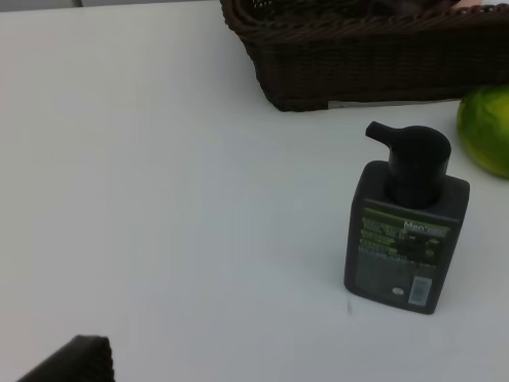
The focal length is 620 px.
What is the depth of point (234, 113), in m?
0.537
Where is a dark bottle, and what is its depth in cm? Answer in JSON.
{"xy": [409, 208], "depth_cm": 34.7}
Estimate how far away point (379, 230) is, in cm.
36.2
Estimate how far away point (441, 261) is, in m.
0.366
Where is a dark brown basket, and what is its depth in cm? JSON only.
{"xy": [292, 2], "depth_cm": 61.3}
